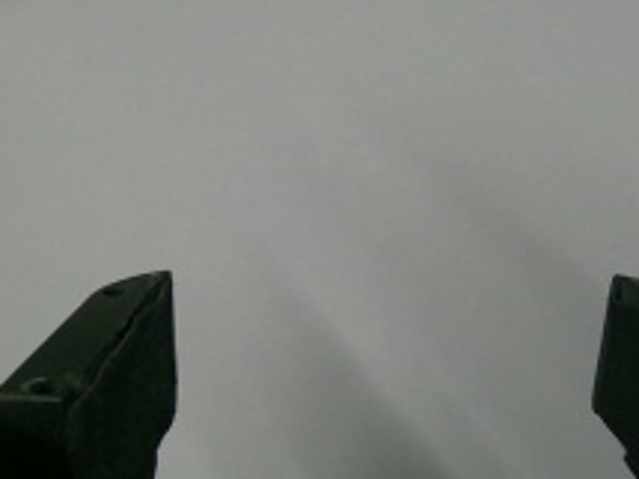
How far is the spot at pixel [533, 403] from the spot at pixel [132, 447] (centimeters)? Close to 9 centimeters.
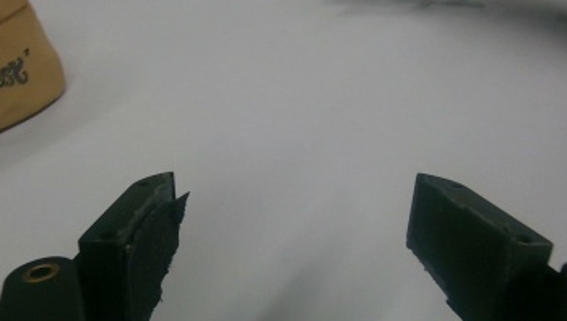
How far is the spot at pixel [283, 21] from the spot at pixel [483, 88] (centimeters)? Close to 17 centimeters.
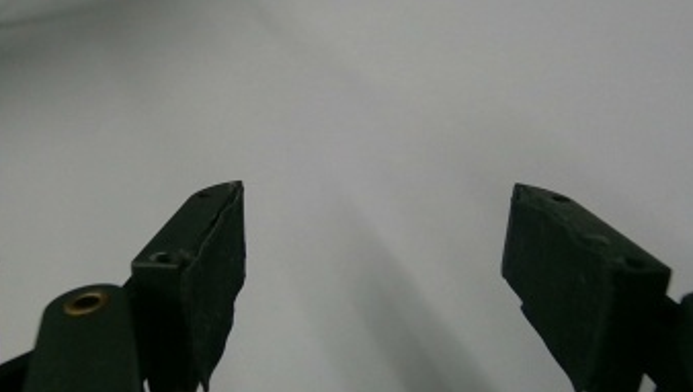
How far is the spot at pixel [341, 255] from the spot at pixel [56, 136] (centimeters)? Close to 20 centimeters.
